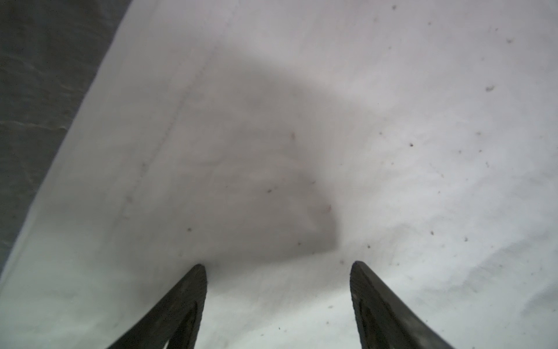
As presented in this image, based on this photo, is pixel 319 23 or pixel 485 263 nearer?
pixel 319 23

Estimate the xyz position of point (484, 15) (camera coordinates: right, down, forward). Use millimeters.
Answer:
(103, -71, 98)

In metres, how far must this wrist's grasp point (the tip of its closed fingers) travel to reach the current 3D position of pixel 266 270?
0.009

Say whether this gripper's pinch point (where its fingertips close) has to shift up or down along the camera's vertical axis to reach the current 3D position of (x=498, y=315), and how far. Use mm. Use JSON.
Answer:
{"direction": "down", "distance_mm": 45}

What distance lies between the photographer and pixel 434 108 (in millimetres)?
100

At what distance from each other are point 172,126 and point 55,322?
9.6 centimetres

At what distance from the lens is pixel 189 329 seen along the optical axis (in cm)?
8.0

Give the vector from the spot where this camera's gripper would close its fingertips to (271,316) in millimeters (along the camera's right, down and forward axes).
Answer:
(-3, 25, 12)

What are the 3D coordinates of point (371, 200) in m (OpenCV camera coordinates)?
(0.049, 0.016, 0.104)

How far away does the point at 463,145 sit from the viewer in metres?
0.107

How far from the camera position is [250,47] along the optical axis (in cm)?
8.2

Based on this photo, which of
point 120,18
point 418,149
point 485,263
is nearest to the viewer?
point 120,18

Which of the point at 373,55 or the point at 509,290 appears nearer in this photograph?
the point at 373,55

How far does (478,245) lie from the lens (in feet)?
0.394

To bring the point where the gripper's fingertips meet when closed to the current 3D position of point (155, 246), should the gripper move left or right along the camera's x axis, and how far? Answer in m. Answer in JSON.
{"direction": "left", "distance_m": 0.055}

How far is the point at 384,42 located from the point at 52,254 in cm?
16.9

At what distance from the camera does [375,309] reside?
71 millimetres

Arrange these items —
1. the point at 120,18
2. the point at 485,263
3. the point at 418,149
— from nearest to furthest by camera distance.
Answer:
the point at 120,18 < the point at 418,149 < the point at 485,263

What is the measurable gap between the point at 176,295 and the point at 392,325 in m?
0.074

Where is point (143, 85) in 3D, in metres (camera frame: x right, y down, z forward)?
(-0.054, -0.030, 0.077)

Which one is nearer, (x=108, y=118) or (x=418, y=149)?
(x=108, y=118)

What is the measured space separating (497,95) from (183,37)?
16.0 cm

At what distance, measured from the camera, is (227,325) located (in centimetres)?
10.2

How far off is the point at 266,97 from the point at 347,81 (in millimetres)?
38

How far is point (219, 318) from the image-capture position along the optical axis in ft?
0.329

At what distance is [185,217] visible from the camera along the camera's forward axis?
8.9cm

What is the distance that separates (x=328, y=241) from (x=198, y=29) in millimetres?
110
